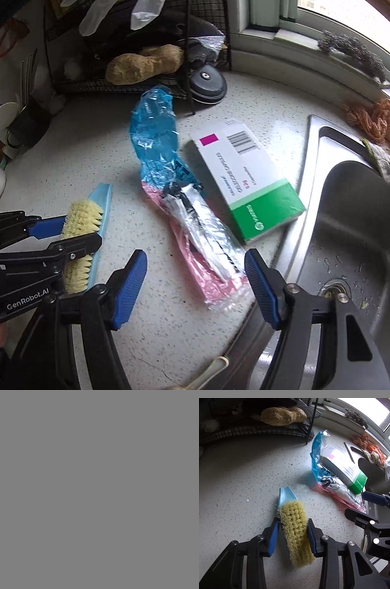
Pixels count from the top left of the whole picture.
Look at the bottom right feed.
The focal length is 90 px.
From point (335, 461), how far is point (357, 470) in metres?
0.059

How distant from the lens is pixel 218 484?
5.20 inches

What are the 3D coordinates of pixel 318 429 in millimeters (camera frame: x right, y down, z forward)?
(83, -220, 242)

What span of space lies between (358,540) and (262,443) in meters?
0.310

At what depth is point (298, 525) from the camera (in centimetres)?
9.1

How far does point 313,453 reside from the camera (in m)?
0.126

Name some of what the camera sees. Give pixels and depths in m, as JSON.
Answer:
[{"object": "scrub brush", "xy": [295, 530], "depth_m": 0.088}, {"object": "wrapper", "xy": [329, 484], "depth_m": 0.151}, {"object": "box", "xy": [344, 468], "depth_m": 0.159}]

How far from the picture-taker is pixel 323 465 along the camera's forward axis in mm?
178

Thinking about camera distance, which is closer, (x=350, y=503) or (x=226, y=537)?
(x=226, y=537)

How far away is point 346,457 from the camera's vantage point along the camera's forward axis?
0.172m

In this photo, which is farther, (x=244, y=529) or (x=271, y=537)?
(x=244, y=529)

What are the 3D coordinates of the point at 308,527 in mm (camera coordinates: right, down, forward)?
(15, 35, 86)

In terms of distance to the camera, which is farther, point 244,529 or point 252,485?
point 252,485

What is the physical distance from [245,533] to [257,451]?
0.166 metres

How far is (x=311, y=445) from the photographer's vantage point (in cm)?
20.2

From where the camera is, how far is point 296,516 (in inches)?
3.73

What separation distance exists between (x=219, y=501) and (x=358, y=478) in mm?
286

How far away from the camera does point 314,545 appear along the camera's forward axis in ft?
0.201
